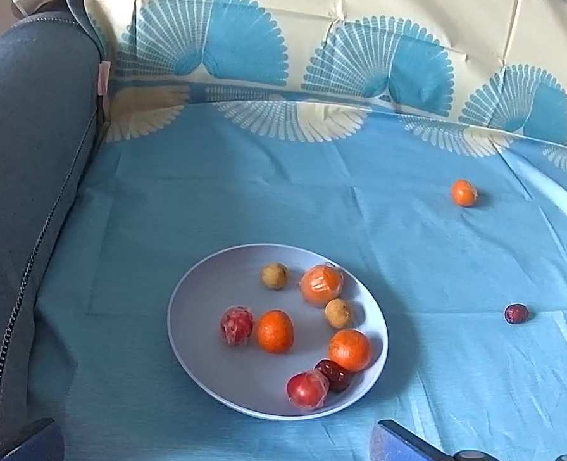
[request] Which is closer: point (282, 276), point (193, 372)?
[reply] Looks like point (193, 372).
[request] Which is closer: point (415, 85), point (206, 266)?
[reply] Looks like point (206, 266).
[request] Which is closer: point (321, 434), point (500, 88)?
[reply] Looks like point (321, 434).
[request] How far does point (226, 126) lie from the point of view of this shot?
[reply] Roughly 69.8 cm.
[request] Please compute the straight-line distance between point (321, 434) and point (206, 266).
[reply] Roughly 19.1 cm.
